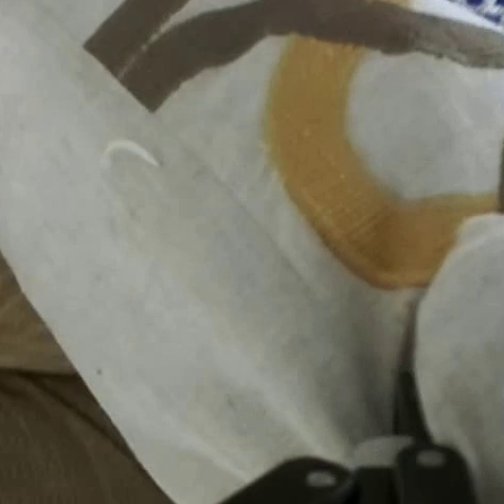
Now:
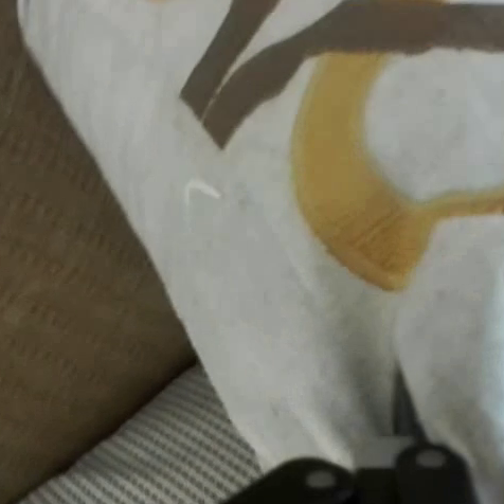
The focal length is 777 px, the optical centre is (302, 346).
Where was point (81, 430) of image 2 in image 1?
out of view
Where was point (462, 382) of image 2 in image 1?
moved
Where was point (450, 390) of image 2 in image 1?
moved
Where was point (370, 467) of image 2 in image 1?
on the gripper
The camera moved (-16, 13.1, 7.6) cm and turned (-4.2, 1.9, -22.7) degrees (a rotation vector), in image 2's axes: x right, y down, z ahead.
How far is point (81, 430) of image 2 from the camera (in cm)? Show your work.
In image 1: out of view, so can't triangulate
Depth ≈ 48.5 cm
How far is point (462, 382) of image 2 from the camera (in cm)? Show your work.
In image 1: it moved, so can't triangulate
Depth ≈ 14.1 cm
